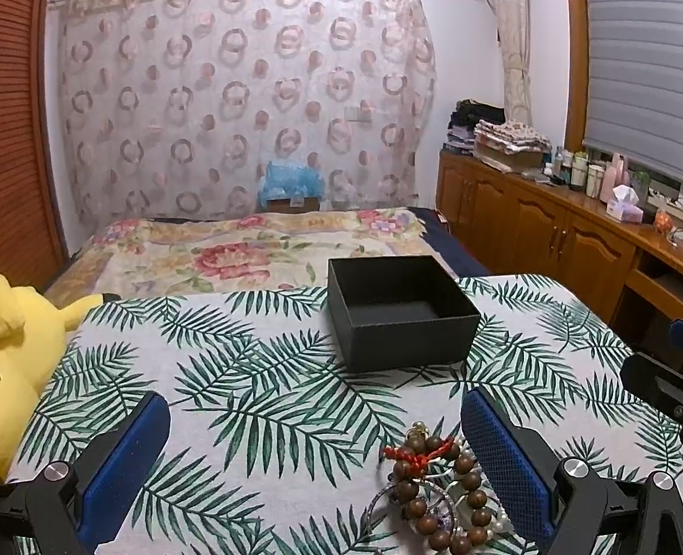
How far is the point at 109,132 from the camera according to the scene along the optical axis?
1694 millimetres

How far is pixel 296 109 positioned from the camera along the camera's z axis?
77.32 inches

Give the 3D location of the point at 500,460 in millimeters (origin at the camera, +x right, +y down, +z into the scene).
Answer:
(44, 48, 82)

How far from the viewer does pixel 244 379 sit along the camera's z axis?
1.034 ft

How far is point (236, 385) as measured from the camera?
1.006ft

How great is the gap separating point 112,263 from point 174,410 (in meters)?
1.004

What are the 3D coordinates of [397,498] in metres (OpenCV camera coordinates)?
(0.038, 0.139, 0.198)

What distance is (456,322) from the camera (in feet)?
1.053

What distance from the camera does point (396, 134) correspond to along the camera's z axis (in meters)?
2.114

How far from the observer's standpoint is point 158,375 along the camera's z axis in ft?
1.001

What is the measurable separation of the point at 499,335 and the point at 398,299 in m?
0.130

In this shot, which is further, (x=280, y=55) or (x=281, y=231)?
(x=280, y=55)

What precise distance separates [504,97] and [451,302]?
6.921 ft

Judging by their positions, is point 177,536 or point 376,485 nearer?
point 177,536

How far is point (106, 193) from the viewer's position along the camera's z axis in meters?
1.849

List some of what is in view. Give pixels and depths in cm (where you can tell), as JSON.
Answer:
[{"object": "bead bracelet", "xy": [440, 496]}, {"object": "floral bedspread", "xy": [258, 249], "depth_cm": 126.1}]

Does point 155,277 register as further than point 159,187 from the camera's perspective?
No

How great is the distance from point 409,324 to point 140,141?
82.24 inches
